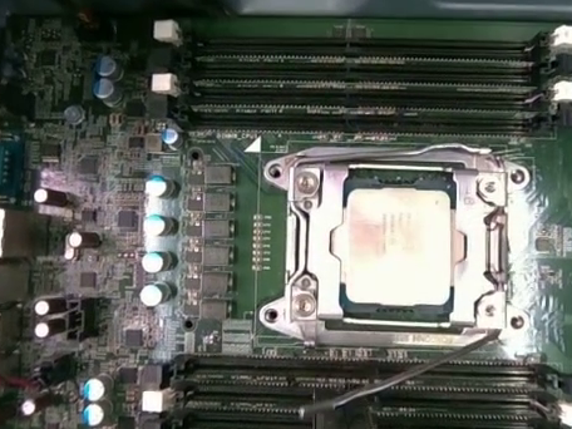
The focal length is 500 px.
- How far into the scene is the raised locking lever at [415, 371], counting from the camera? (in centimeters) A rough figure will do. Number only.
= 18
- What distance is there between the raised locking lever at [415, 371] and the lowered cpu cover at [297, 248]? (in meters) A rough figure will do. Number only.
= 0.06
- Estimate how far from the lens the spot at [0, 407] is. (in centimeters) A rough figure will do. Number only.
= 19
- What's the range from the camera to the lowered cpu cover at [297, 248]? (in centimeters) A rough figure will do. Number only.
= 19
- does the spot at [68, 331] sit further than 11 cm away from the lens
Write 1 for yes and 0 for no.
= 1
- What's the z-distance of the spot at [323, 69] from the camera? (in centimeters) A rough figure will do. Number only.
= 19
